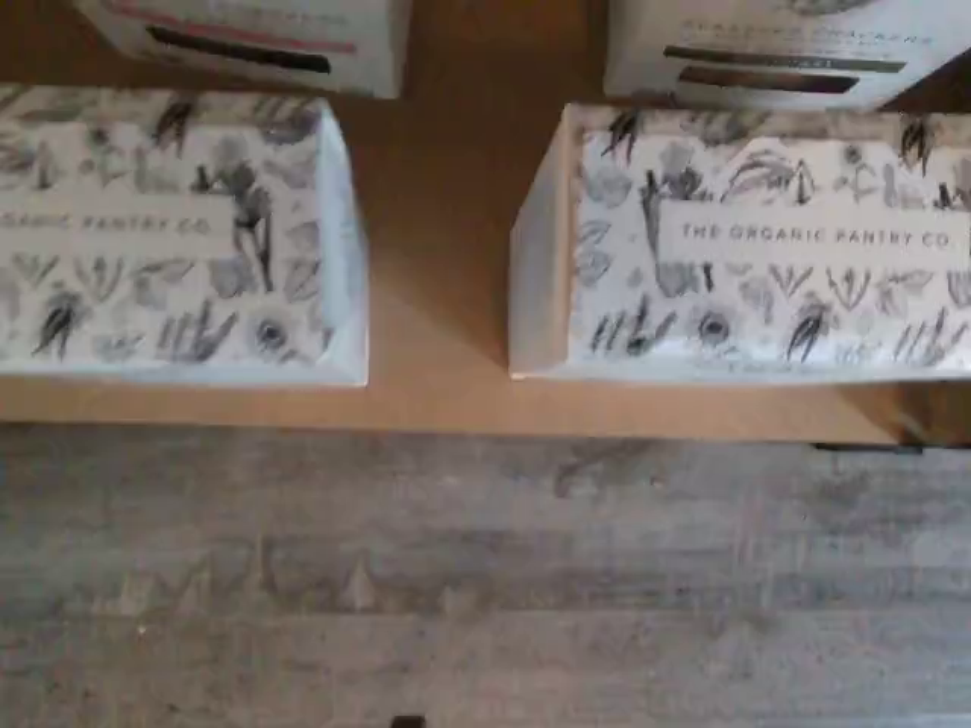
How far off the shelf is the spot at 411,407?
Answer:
0.0 cm
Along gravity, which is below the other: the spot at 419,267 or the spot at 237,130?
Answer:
the spot at 419,267
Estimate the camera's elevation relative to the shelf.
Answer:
40.4 cm
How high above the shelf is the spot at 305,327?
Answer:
18.5 cm
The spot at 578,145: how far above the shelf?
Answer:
18.6 cm
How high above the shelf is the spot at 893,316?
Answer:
18.7 cm
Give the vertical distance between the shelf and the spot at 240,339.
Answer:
18.4 cm
